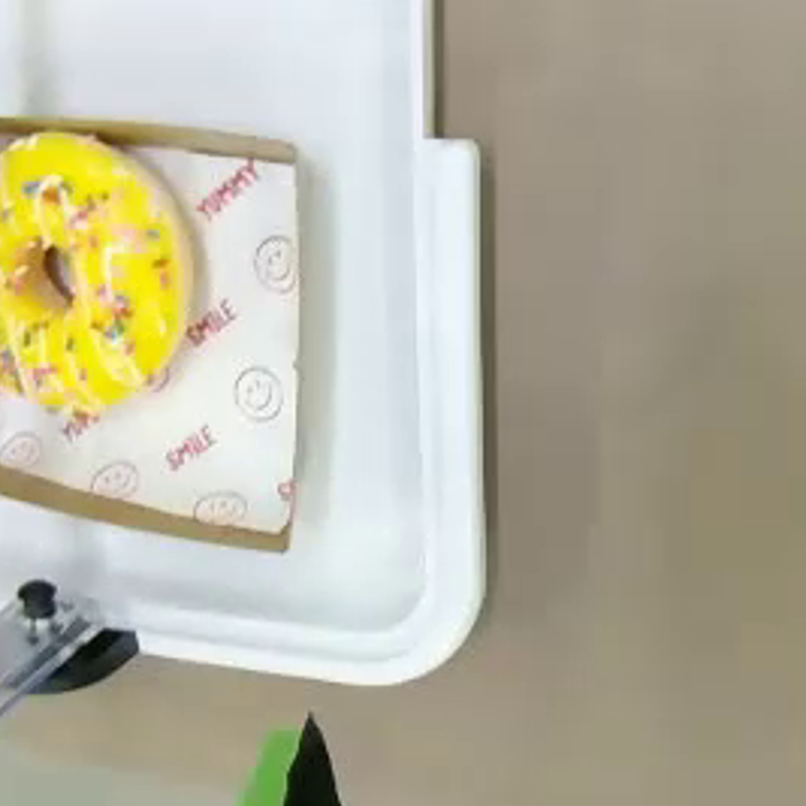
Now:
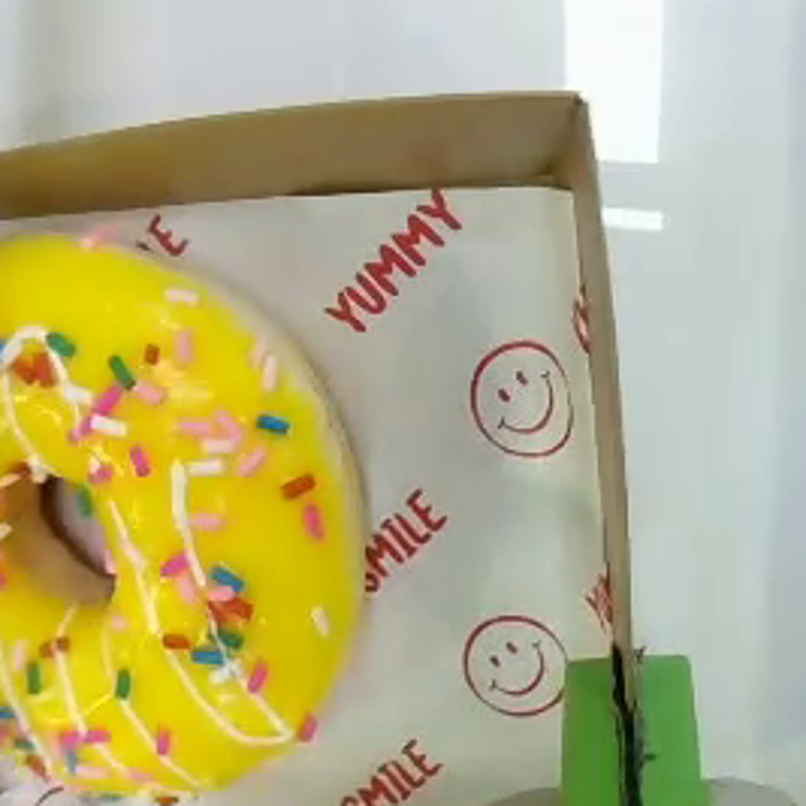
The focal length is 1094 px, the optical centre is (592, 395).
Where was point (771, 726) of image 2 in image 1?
[386, 491]
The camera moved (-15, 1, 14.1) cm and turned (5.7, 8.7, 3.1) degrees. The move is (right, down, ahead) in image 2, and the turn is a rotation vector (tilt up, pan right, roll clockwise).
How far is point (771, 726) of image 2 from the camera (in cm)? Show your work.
Match in image 1: (386, 491)
Lens distortion: too large to triangulate
Depth by eye ≈ 19.3 cm
